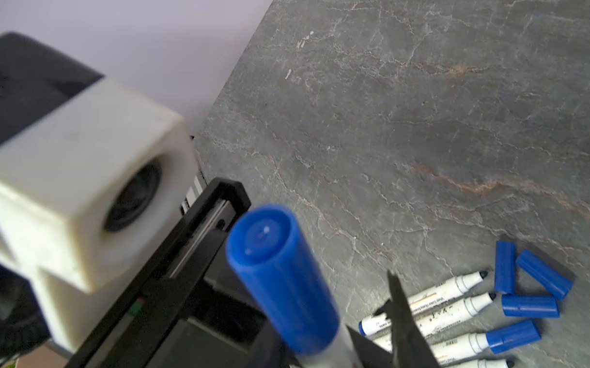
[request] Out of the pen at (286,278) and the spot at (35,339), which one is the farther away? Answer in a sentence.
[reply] I'd go with the spot at (35,339).
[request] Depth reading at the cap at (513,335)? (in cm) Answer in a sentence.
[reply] The cap at (513,335) sits about 22.2 centimeters away.
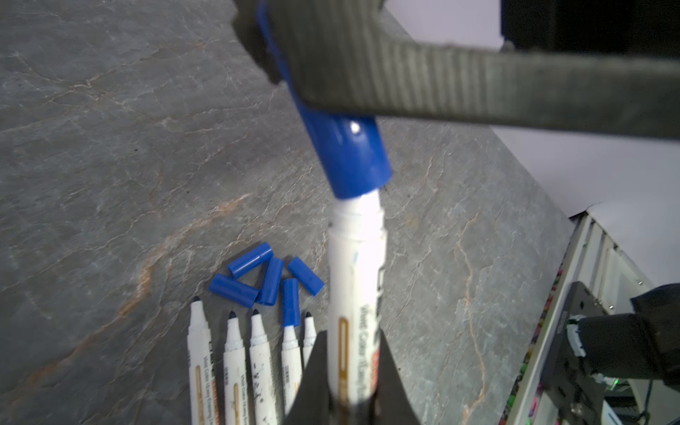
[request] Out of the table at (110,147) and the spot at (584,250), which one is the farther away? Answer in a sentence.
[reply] I'd go with the spot at (584,250).
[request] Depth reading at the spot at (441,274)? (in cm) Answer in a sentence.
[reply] The spot at (441,274) sits about 27.6 centimeters away.
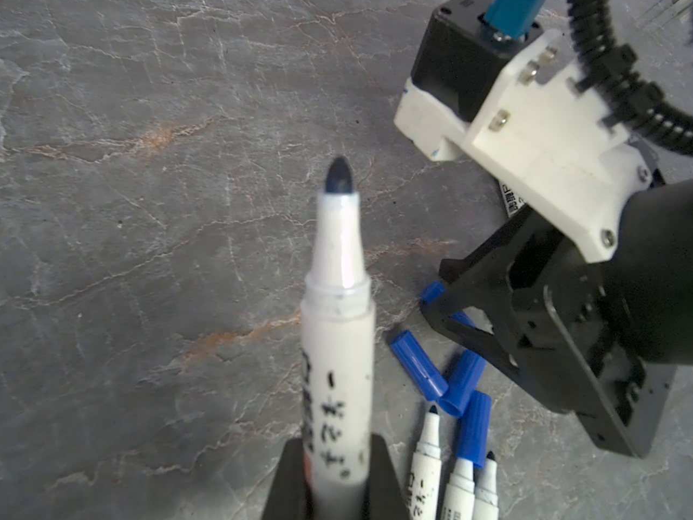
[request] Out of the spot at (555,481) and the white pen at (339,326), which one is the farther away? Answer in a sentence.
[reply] I'd go with the spot at (555,481).
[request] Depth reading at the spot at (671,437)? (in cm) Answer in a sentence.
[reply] The spot at (671,437) sits about 28.1 centimeters away.
